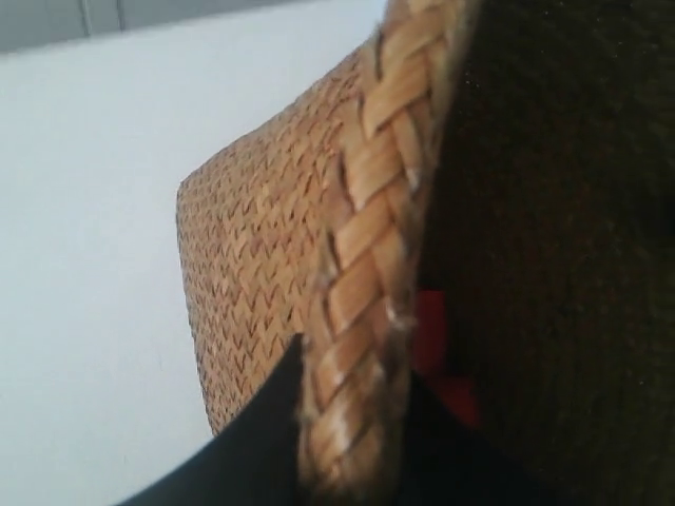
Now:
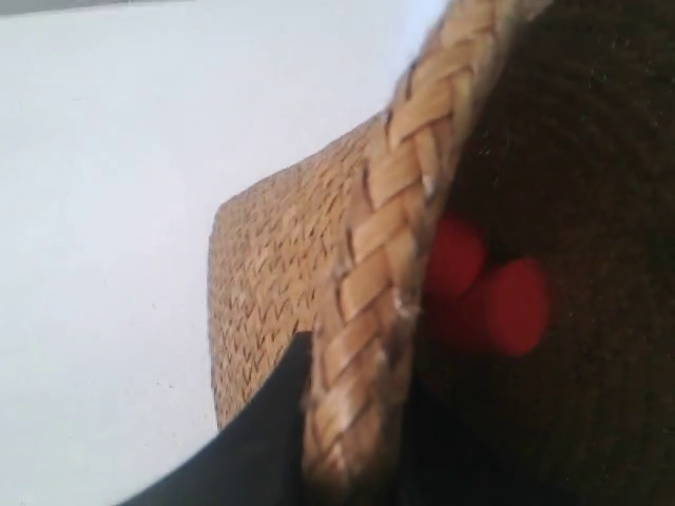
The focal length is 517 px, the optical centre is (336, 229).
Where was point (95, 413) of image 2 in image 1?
[47, 475]
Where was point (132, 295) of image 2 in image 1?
[80, 352]
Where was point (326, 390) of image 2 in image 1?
moved
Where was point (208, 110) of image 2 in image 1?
[152, 155]
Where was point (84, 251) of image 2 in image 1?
[31, 311]
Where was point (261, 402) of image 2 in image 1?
on the gripper
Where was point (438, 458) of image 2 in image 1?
on the gripper
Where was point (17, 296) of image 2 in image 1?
out of view
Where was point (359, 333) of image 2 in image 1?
moved
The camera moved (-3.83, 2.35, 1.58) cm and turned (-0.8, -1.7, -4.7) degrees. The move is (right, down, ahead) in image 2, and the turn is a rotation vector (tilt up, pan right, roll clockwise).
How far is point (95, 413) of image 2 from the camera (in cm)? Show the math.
Match in image 1: (47, 475)
Lens distortion: small
Corrected for the turn = (47, 475) rotated by (0.8, 1.7, 4.7) degrees = (50, 439)
Disparity in x = 50 - 95 = -45 px
Pixels from centre = 50 - 336 = -286 px
Depth = (focal length * move right - pixels from centre * move ahead) / disparity = (517 * (-3.83) - (-286) * 1.58) / (-45) = (-1980.11 - (-451.88)) / (-45) = -1528.23 / (-45) = 34.0 cm
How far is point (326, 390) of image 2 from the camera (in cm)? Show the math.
Match in image 1: it moved, so can't triangulate
Depth: about 6.8 cm
